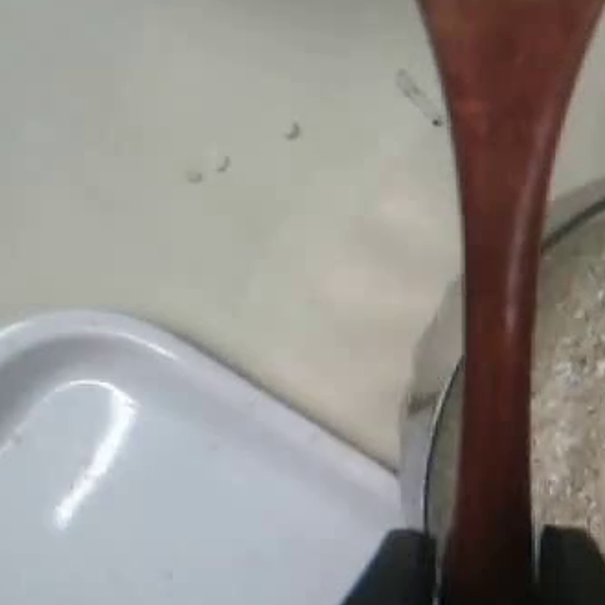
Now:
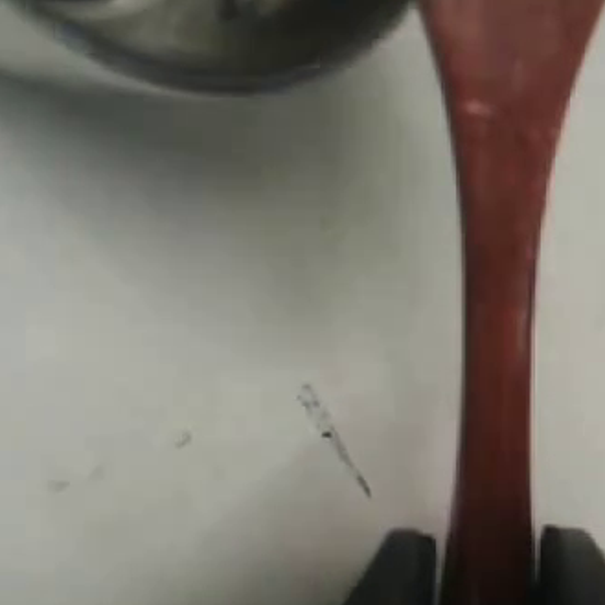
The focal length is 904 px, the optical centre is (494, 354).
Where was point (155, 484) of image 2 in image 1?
[281, 175]
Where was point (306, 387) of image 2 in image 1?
[401, 73]
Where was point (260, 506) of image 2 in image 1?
[388, 197]
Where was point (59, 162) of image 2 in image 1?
out of view
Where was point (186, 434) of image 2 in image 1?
[296, 126]
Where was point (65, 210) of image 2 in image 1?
out of view
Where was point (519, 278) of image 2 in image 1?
moved
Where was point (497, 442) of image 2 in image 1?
moved
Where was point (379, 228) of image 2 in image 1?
out of view
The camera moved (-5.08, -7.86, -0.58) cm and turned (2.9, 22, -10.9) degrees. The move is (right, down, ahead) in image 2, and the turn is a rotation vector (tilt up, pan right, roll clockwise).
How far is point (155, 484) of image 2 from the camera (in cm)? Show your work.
Same point in image 1: (281, 175)
Lens distortion: small
With the camera's turn undone = (281, 175) rotated by (-2.9, -22, 10.9) degrees = (-94, 115)
Disparity in y = 115 - 484 = -369 px
Pixels from centre = 115 - 354 = -239 px
Depth = (focal length * move down - pixels from centre * move ahead) / disparity = (904 * (-7.86) - (-239) * (-0.58)) / (-369) = (-7105.44 - 138.62) / (-369) = -7244.06 / (-369) = 19.6 cm
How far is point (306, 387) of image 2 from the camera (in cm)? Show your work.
Same point in image 1: (401, 73)
Lens distortion: small
With the camera's turn undone = (401, 73) rotated by (-2.9, -22, 10.9) degrees = (83, 46)
Disparity in y = 46 - 387 = -341 px
Pixels from centre = 46 - 354 = -308 px
Depth = (focal length * move down - pixels from centre * move ahead) / disparity = (904 * (-7.86) - (-308) * (-0.58)) / (-341) = (-7105.44 - 178.64) / (-341) = -7284.08 / (-341) = 21.4 cm
